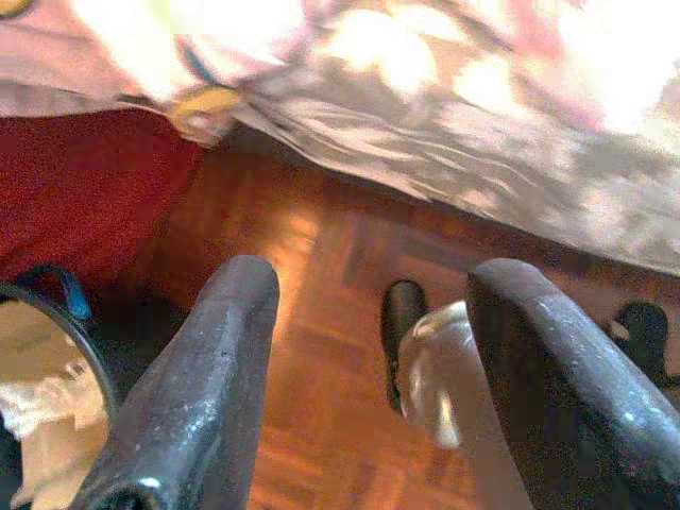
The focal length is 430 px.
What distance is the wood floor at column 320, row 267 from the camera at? 681 millimeters
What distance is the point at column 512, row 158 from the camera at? 281 millimeters
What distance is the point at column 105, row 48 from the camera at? 250 millimeters
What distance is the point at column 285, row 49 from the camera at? 254 millimeters
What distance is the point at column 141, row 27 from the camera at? 237 millimeters
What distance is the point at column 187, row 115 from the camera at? 270 millimeters
